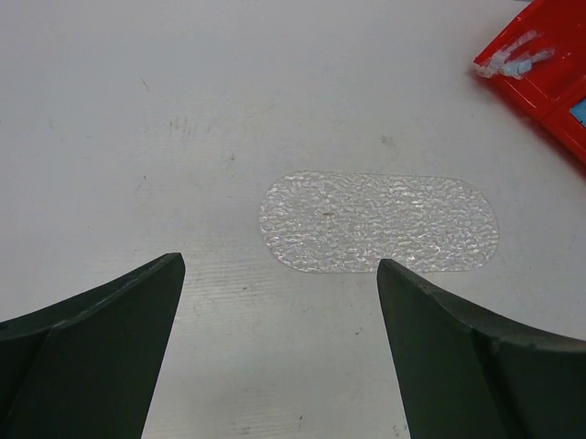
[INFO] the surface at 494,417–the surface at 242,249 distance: 320 millimeters
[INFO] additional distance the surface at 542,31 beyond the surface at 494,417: 422 millimeters
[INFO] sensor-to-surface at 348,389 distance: 356 millimeters
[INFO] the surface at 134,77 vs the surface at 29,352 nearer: the surface at 29,352
